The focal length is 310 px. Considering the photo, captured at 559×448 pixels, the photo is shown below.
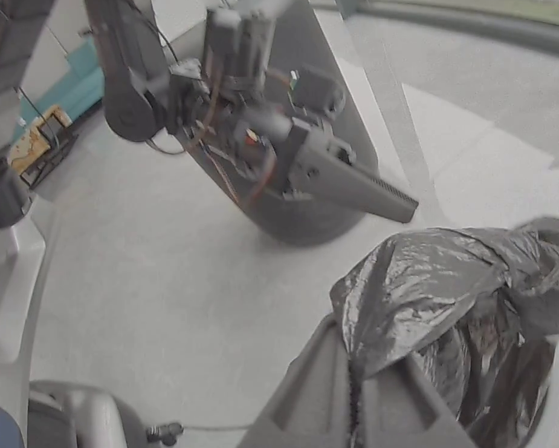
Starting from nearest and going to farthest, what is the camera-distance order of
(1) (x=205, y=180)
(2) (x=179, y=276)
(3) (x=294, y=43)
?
(3) (x=294, y=43)
(2) (x=179, y=276)
(1) (x=205, y=180)

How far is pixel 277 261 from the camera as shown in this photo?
0.70m

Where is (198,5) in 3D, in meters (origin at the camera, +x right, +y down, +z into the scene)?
(-1.117, -2.563, 3.242)

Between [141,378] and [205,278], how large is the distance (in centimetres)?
28.2

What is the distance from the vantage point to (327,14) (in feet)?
5.25

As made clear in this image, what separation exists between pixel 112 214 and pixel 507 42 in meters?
1.64

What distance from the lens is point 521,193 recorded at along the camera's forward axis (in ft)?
1.58

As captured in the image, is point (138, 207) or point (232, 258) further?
point (138, 207)

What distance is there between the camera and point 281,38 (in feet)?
1.25

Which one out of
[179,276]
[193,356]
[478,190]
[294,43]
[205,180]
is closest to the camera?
[294,43]

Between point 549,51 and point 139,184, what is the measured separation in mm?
1606

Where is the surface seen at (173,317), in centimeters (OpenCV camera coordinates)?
(-25.9, 23.0, 77.4)

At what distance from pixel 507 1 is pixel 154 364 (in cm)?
140.5

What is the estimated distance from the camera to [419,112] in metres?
0.74

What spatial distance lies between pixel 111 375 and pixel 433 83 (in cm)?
119.0

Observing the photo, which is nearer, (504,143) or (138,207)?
(504,143)

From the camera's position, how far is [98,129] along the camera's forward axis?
2604mm

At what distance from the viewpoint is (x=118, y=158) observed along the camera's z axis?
1.74 m

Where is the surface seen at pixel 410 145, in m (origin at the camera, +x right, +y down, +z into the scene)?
(0.316, -0.183, 0.699)

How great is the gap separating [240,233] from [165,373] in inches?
14.59

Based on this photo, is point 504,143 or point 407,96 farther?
point 407,96

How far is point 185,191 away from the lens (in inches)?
43.19

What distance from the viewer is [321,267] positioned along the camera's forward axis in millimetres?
645
